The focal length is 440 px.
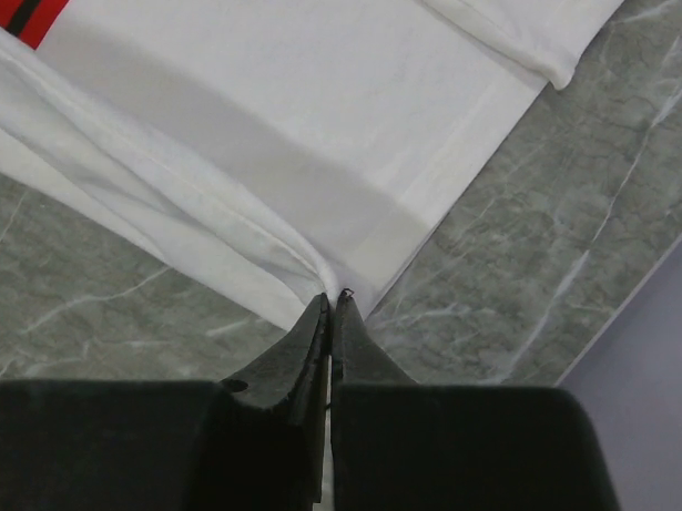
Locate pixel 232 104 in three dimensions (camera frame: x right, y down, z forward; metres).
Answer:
(-0.057, -0.079, 0.229)

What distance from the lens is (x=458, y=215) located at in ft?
0.809

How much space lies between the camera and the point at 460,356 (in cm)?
26.2

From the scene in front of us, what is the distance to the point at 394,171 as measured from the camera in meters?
0.239

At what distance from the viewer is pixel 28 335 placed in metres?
0.248

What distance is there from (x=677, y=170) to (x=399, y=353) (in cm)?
19.5

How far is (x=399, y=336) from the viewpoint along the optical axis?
0.846 feet

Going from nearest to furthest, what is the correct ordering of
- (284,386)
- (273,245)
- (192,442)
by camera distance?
(192,442) < (284,386) < (273,245)

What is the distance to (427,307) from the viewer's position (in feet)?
0.838

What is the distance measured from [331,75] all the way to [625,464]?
0.258 metres

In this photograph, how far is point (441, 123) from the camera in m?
0.236

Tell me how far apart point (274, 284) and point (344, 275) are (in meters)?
0.043

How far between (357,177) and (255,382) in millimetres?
176

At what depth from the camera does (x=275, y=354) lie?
93 millimetres

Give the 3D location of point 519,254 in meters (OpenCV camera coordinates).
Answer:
(0.105, -0.001, 0.253)

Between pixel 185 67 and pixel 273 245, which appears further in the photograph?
pixel 185 67

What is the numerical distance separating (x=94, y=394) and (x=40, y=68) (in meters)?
0.228

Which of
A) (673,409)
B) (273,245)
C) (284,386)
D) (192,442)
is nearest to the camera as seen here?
(192,442)

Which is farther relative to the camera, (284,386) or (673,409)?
(673,409)

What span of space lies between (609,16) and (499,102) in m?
0.070

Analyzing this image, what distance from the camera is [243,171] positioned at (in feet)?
0.771

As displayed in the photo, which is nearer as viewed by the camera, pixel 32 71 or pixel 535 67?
pixel 32 71

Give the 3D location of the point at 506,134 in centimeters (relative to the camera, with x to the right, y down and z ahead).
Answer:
(9.2, -6.7, 23.8)
